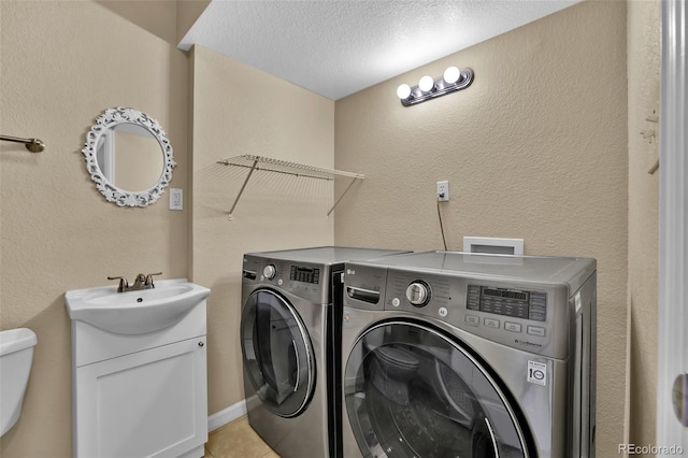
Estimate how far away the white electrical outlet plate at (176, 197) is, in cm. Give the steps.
Edge pixels: (176, 187), (176, 210)
True span ≈ 13.5 cm
Span in pixels = 210 - 187 = 23 px
Focal length ≈ 300 px
Distance from the camera = focal length × true span / span in pixels = 300 × 13.5 / 23 = 176.1 cm
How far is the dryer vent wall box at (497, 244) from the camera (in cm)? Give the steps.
Edge pixels: (463, 244), (524, 247)
True span ≈ 34.6 cm
Span in pixels = √((524 - 463)² + (247 - 244)²) = 61 px
Distance from the camera = focal length × true span / span in pixels = 300 × 34.6 / 61 = 170.2 cm
